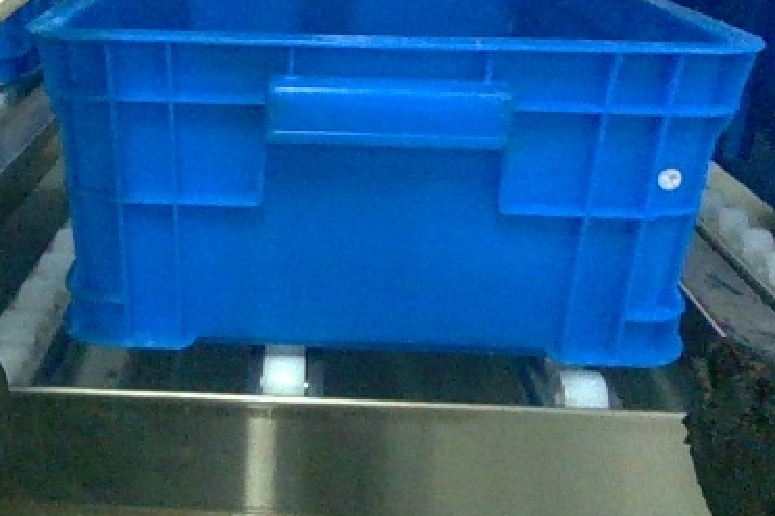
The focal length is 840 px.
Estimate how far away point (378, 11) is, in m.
0.749
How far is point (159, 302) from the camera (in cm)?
41.1
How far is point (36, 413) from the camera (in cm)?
36.7
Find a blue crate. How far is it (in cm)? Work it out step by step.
Location: (361, 142)
Edge pixels: (63, 132), (709, 156)
Apparent span = sqrt((709 - 63)^2 + (156 - 132)^2) = 646 px
Physical span: about 28.8 cm
Depth = focal length * physical span / apparent span = 840 * 28.8 / 646 = 37.4 cm
